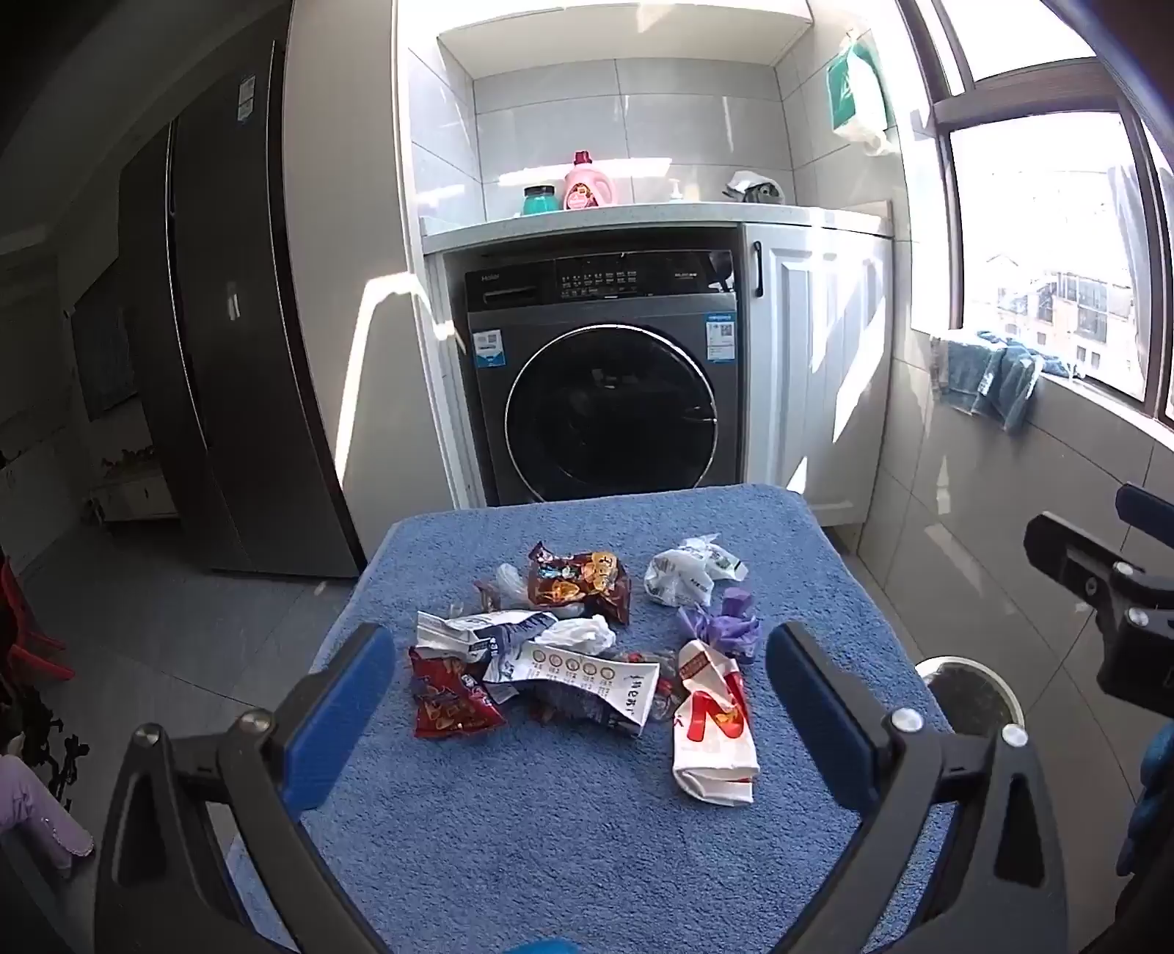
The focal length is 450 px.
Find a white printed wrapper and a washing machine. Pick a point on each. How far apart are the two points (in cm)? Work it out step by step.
White printed wrapper: pixel (715, 759), depth ≈ 25.5 cm
Washing machine: pixel (605, 362), depth ≈ 93.0 cm
Gap across the image ≈ 45.8 cm
Depth gap = 93.0 - 25.5 = 67.5 cm
Straight-line distance = sqrt(gap across the image^2 + depth gap^2) = sqrt(45.8^2 + 67.5^2) = 81.6 cm
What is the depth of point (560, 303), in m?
0.891
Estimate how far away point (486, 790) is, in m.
0.272
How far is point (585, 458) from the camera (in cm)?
103.9
